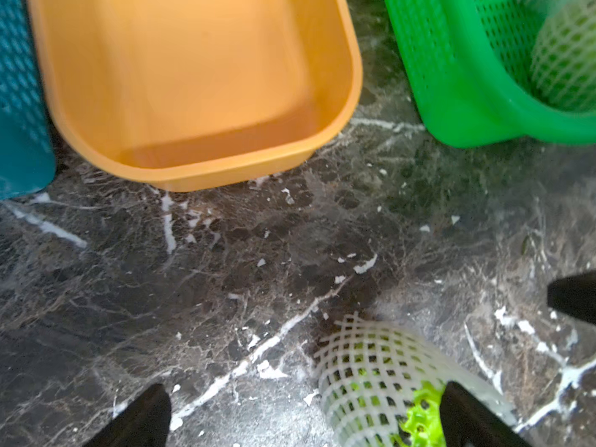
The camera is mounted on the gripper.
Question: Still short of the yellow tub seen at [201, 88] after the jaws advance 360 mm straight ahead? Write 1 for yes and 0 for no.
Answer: 0

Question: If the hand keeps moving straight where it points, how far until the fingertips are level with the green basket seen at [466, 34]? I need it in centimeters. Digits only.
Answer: 10.3

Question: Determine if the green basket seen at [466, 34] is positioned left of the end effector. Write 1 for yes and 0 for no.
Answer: 0

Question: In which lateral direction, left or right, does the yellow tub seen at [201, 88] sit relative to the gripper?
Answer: left

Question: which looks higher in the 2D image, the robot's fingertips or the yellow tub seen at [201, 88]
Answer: the yellow tub seen at [201, 88]

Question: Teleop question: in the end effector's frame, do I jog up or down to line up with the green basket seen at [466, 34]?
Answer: up

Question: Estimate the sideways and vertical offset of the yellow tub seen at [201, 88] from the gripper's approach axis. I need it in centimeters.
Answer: 7.5 to the left, 8.5 up

